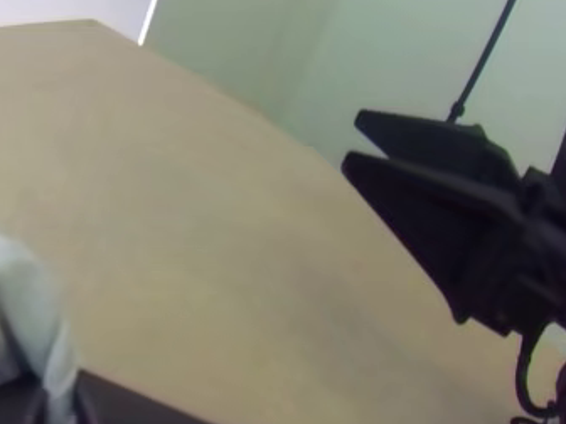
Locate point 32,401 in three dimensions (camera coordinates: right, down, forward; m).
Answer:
(-0.035, 0.028, 0.075)

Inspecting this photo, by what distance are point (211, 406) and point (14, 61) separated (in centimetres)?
41.6

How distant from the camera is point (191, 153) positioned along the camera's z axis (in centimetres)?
53.1

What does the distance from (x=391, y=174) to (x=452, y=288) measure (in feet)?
0.200

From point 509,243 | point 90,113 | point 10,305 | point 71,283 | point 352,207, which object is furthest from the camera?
point 352,207

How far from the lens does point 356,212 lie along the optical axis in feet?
1.945

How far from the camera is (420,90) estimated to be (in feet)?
6.039

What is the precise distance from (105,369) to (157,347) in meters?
0.039

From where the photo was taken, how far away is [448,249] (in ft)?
0.853

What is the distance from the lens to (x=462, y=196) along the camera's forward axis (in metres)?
0.252

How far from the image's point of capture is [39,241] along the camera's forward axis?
1.142 feet

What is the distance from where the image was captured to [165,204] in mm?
448

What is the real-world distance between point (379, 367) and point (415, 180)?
0.677 feet

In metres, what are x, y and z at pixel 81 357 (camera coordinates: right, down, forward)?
(-0.106, 0.079, 0.293)

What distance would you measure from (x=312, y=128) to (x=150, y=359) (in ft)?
5.739

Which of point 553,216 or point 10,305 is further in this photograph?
point 553,216

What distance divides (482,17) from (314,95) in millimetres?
648

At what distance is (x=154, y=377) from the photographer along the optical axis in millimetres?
309

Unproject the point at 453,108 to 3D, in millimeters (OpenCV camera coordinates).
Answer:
(412, -232, 1305)

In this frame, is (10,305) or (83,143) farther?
(83,143)

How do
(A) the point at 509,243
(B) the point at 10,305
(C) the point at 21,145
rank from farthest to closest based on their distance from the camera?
(C) the point at 21,145
(A) the point at 509,243
(B) the point at 10,305

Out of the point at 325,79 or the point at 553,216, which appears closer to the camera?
the point at 553,216

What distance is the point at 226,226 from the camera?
1.518 feet
